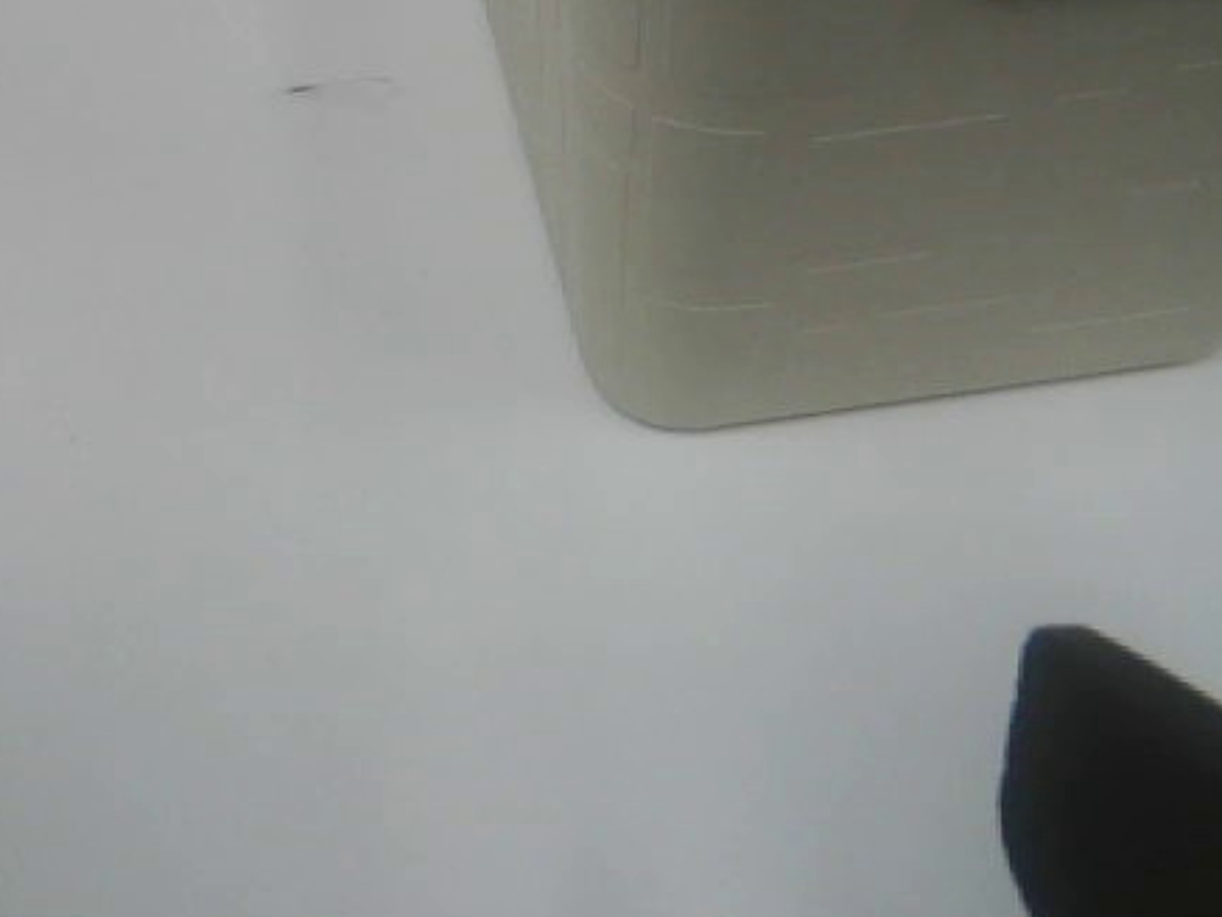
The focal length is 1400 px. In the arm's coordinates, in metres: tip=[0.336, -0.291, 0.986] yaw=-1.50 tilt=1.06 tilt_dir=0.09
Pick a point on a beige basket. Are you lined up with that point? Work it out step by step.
Beige basket: pixel (893, 143)
Spot straight below the gripper: below the image
Error right in the image ≈ 0.104 m
Error up in the image ≈ 0.209 m
Image right, in the arm's axes = (cos(yaw), sin(yaw)) = (cos(-1.50), sin(-1.50)) = (0.071, -0.997)
Image up, in the arm's axes = (-sin(yaw), cos(yaw)) = (0.997, 0.071)
Move = error right × image right + error up × image up = 0.104 × (0.071, -0.997) + 0.209 × (0.997, 0.071) = (0.216, -0.089) m
Goal = tip + move = (0.336, -0.291) + (0.216, -0.089) = (0.552, -0.380) m
Distance to move = √(0.216² + (-0.089)²) = 0.234 m
Lined up (within 0.02 m)? 0.234 ≥ 0.02, so no
